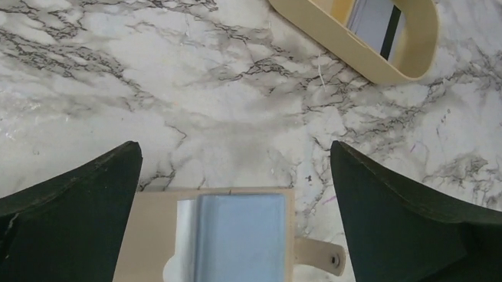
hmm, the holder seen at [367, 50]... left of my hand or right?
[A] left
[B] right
B
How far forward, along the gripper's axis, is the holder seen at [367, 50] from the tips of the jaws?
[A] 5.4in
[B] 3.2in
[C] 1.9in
A
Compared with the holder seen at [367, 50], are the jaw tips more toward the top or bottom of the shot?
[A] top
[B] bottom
B
